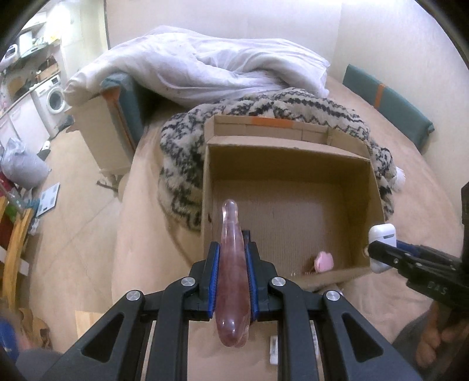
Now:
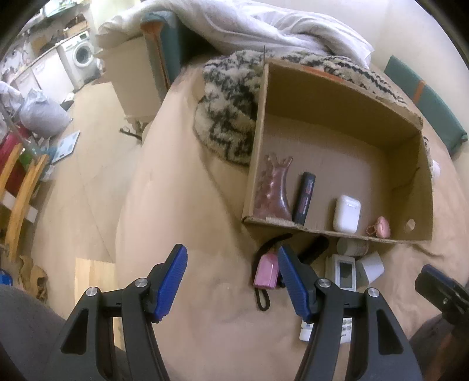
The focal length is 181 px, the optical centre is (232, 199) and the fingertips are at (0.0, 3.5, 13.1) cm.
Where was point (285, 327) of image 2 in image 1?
[256, 355]
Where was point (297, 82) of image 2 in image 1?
[237, 154]
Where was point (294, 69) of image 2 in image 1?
[232, 146]
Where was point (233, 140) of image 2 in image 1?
[191, 212]
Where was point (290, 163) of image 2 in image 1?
[241, 226]
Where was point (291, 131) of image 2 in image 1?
[240, 193]
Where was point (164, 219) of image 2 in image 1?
[147, 283]
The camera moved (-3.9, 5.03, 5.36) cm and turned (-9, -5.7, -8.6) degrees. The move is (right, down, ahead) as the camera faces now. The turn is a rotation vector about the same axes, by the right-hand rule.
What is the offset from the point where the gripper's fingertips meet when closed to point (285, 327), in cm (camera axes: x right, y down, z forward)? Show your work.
Same point in image 1: (256, 355)
Lens distortion: too large to triangulate
Estimated depth ≈ 16.7 cm
Right of the camera ≈ 6.1 cm
Down from the camera ≈ 15.0 cm
From the fingertips = (right, down, depth) - fingertips = (6.1, 15.0, 16.7) - (0.0, 3.5, 13.1) = (6.1, 11.5, 3.6) cm
Between the fingers? no
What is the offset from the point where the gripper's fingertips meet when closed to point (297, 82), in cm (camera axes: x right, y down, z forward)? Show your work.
Same point in image 1: (237, 154)
Lens distortion: too large to triangulate
Estimated depth ≈ 18.3 cm
Right of the camera ≈ 8.1 cm
Down from the camera ≈ -14.8 cm
From the fingertips = (right, down, depth) - fingertips = (8.1, -14.8, 18.3) - (0.0, 3.5, 13.1) = (8.1, -18.3, 5.2) cm
Between the fingers? no
